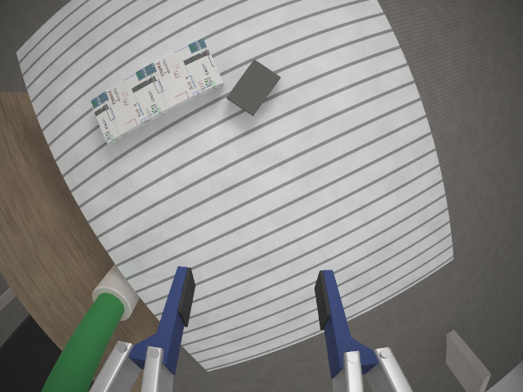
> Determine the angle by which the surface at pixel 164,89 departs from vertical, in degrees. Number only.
90
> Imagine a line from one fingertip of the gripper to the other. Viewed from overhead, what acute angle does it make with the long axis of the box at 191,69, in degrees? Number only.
24
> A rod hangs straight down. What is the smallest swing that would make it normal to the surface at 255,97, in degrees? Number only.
0
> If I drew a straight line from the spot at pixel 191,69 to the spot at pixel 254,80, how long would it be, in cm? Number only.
9
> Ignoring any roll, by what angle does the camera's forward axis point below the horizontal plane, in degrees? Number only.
74
